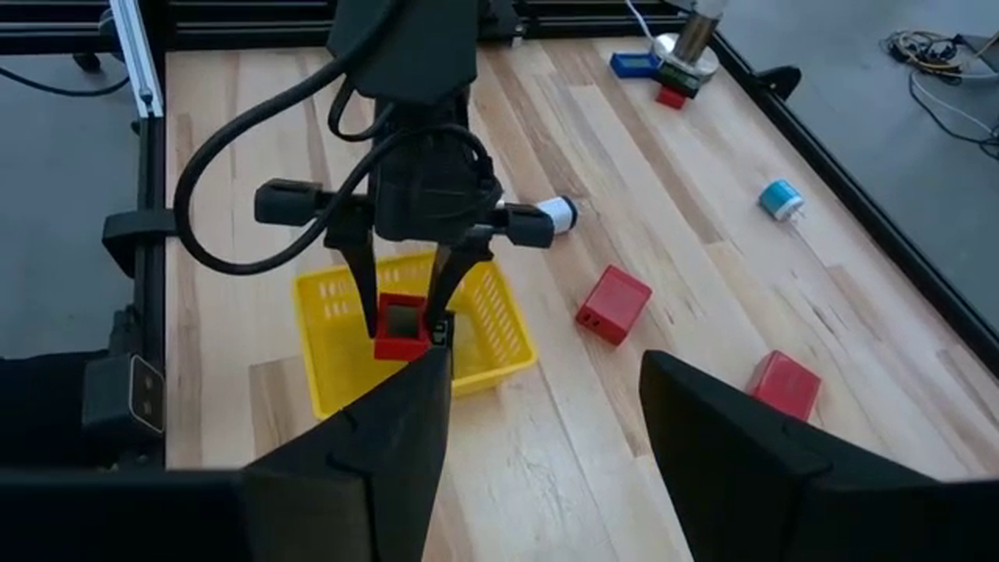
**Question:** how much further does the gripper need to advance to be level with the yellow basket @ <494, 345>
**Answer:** That'd be 27.1 cm.

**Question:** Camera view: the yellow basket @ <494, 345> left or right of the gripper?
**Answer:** Pretty sure it's left.

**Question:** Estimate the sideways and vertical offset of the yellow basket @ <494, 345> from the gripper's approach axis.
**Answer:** It's 1.7 cm to the left and 13.5 cm down in the gripper's frame.

